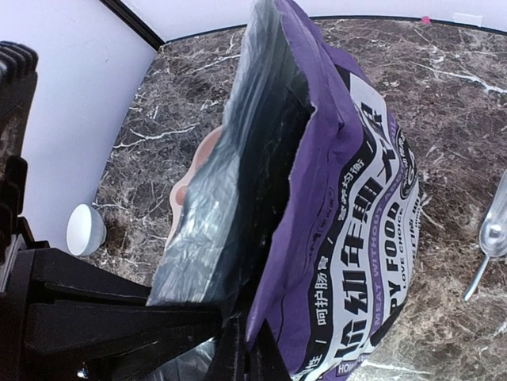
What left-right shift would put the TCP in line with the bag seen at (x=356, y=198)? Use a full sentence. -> In the left-right direction, the bag seen at (x=356, y=198) is displaced from the claw by 59 mm to the right.
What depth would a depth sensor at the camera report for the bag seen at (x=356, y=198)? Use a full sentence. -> Relative to the camera, the bag seen at (x=356, y=198) sits at a depth of 139 mm.
